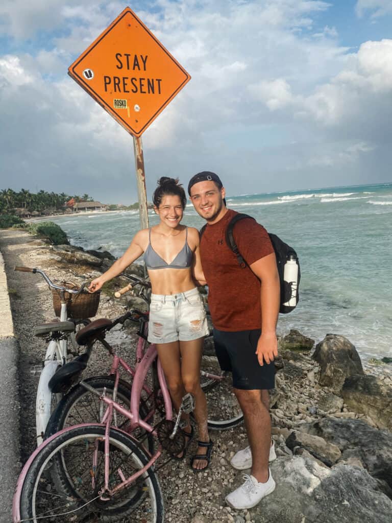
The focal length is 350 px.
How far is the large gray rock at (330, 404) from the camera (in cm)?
466.8
